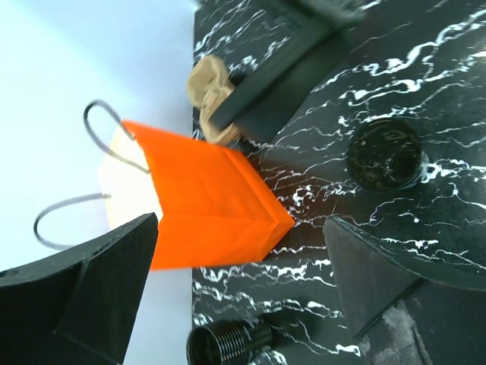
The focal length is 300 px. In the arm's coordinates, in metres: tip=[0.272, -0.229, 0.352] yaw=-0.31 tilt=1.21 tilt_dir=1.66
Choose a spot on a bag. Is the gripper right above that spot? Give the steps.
Bag: pixel (205, 205)
Spot straight below the gripper: (426, 235)
Offset right in the picture ≈ -0.210 m
Offset up in the picture ≈ 0.036 m
Picture right, in the arm's axes = (cos(yaw), sin(yaw)) = (cos(-0.31), sin(-0.31)) = (0.952, -0.305)
Picture up, in the arm's axes = (-sin(yaw), cos(yaw)) = (0.305, 0.952)
Move = offset right × picture right + offset up × picture up = -0.210 × (0.952, -0.305) + 0.036 × (0.305, 0.952) = (-0.189, 0.098) m
New position = tip + move = (0.272, -0.229) + (-0.189, 0.098) = (0.083, -0.131) m
Distance to move = √((-0.189)² + 0.098²) = 0.213 m
Lined up (within 0.02 m)? 0.213 ≥ 0.02, so no
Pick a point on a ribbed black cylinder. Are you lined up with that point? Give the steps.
Ribbed black cylinder: pixel (228, 346)
Spot straight below the gripper: (426, 235)
Offset right in the picture ≈ -0.252 m
Offset up in the picture ≈ -0.170 m
Picture right, in the arm's axes = (cos(yaw), sin(yaw)) = (cos(-0.31), sin(-0.31)) = (0.952, -0.305)
Picture up, in the arm's axes = (-sin(yaw), cos(yaw)) = (0.305, 0.952)
Move = offset right × picture right + offset up × picture up = -0.252 × (0.952, -0.305) + (-0.170) × (0.305, 0.952) = (-0.292, -0.085) m
New position = tip + move = (0.272, -0.229) + (-0.292, -0.085) = (-0.020, -0.314) m
Distance to move = √((-0.292)² + (-0.085)²) = 0.304 m
Lined up (within 0.02 m)? 0.304 ≥ 0.02, so no
